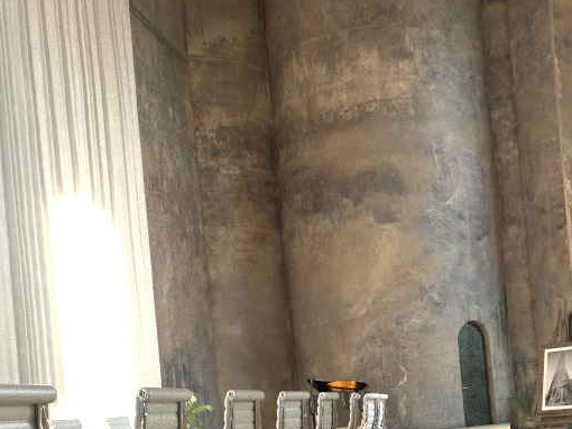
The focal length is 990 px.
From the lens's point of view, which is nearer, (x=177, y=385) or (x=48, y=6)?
(x=48, y=6)

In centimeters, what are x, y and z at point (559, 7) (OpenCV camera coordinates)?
(388, -289, 1460)

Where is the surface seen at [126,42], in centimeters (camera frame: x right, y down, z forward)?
(-281, -297, 1878)

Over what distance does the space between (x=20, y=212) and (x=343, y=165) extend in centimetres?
950

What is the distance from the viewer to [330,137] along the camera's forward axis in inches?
864

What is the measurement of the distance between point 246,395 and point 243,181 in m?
19.3

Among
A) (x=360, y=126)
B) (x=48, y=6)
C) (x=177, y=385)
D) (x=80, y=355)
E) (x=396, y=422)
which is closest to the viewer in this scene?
(x=80, y=355)

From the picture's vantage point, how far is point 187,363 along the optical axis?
65.1 feet

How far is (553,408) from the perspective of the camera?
1205 centimetres

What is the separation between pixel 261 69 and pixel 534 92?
6325 millimetres

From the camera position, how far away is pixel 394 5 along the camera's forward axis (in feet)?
72.4

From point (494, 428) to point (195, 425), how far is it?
601cm

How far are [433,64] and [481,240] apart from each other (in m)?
3.87

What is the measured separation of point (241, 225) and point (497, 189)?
19.2ft

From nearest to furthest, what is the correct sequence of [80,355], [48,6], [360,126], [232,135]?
[80,355] → [48,6] → [360,126] → [232,135]

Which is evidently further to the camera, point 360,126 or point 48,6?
point 360,126

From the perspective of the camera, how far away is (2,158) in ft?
44.1

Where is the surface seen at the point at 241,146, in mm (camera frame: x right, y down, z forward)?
(-979, -1475, 23120)

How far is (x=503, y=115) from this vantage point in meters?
23.0

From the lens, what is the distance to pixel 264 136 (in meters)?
23.7

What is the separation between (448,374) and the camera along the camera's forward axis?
20561 millimetres

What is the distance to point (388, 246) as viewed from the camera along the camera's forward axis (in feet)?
69.2

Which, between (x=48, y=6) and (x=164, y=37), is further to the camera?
(x=164, y=37)
